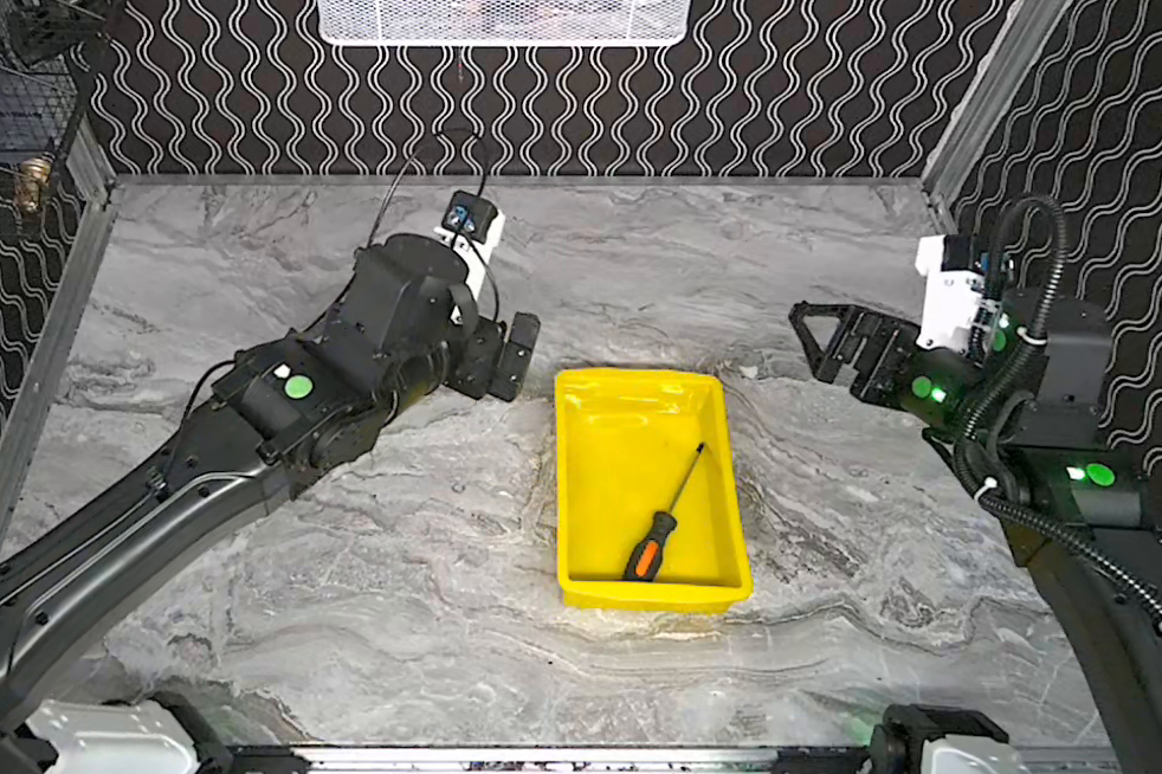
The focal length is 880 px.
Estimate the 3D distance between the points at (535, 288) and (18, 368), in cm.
64.5
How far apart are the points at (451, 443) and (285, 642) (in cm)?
26.5
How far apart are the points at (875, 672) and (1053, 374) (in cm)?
42.2
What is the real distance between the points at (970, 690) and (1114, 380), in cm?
36.0
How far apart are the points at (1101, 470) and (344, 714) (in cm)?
63.6
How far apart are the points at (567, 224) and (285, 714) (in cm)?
67.6
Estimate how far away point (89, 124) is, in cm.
120.0
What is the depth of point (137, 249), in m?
1.159
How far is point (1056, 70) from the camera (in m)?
1.034
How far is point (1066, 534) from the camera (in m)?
0.496
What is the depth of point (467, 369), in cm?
66.1
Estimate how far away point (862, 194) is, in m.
1.218
